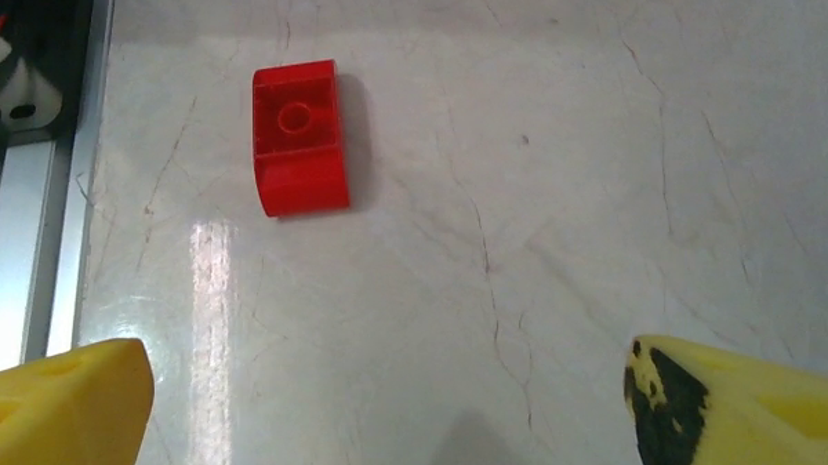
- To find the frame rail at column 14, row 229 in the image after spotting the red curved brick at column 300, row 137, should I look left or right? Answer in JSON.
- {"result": "left"}
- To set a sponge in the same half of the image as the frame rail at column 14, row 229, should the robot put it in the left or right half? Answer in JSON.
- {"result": "left"}
